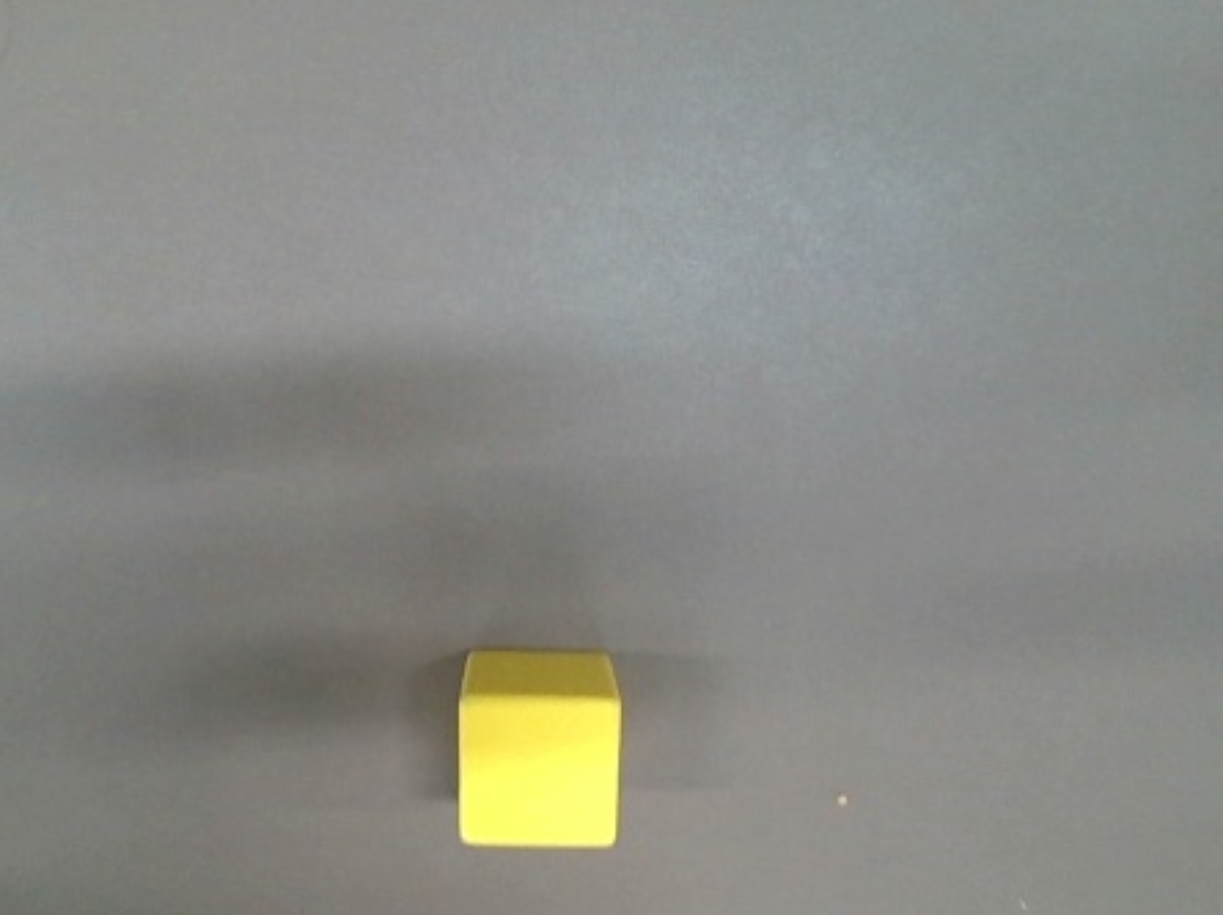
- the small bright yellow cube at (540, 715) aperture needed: 1.9 in
